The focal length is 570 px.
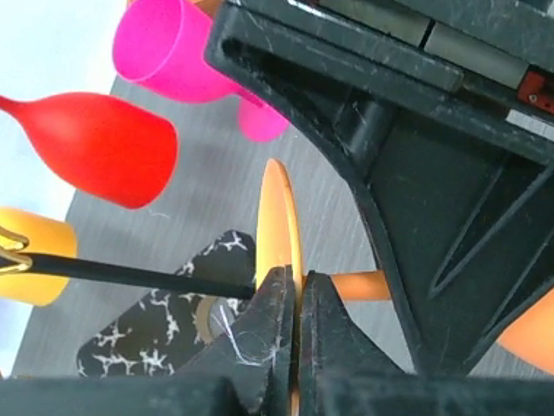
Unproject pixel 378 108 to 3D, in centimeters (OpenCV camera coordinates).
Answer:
(2.2, -2.1, 12.2)

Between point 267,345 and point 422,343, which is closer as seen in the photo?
point 267,345

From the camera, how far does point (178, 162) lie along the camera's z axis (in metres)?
0.651

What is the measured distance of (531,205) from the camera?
0.136 meters

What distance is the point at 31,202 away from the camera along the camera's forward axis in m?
0.745

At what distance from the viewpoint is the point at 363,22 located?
0.118 meters

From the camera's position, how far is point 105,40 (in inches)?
30.25

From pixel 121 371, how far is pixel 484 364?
37.4 centimetres

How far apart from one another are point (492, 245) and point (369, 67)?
2.40 inches

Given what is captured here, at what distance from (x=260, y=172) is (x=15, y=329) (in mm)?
421

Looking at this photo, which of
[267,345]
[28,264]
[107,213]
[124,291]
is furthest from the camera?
[107,213]

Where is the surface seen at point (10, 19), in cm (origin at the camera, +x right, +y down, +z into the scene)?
(-30.9, -21.8, 67.5)

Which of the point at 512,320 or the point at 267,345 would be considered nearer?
the point at 267,345

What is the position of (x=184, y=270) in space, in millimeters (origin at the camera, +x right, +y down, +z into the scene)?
(-93, 63, 582)

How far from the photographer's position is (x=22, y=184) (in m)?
0.732

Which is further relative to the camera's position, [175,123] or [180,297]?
[175,123]

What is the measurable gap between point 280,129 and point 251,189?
0.067 metres

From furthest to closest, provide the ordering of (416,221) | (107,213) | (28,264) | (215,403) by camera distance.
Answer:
(107,213) > (28,264) > (416,221) > (215,403)

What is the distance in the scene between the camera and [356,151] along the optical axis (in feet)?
0.406

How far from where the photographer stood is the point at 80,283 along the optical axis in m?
0.706

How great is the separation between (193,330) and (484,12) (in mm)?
489

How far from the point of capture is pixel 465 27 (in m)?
0.113

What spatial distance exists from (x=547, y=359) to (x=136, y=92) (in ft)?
2.130
